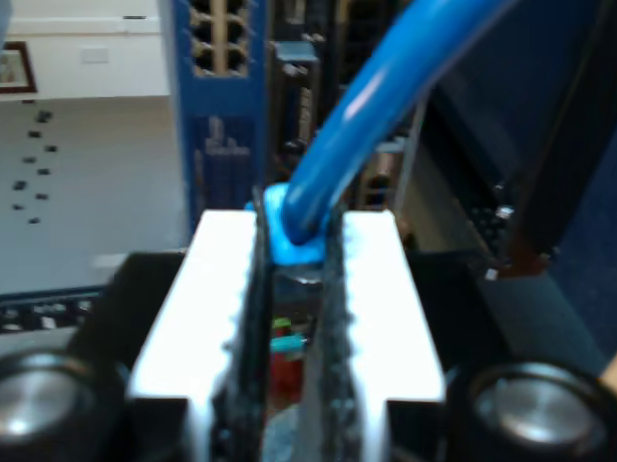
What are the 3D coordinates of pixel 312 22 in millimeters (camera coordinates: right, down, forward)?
(2, -97, 286)

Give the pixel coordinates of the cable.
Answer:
(372, 103)

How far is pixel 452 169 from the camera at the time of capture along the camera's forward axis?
1.771ft

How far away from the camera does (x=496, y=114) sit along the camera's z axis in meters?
0.51

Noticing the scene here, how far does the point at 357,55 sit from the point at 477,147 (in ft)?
0.92

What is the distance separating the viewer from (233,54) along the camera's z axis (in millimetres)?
298

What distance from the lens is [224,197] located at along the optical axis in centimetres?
35.4

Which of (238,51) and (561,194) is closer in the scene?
(238,51)

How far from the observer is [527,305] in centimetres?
48.4

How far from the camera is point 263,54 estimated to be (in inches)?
11.82

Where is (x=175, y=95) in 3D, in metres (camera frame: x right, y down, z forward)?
(-0.067, -0.069, 0.311)

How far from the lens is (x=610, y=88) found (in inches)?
13.96

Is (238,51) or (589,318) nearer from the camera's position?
(238,51)

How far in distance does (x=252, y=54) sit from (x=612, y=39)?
0.20 m

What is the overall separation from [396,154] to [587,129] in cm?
12.6

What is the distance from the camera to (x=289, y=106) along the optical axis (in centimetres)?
30.0

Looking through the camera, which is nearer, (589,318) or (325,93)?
(325,93)
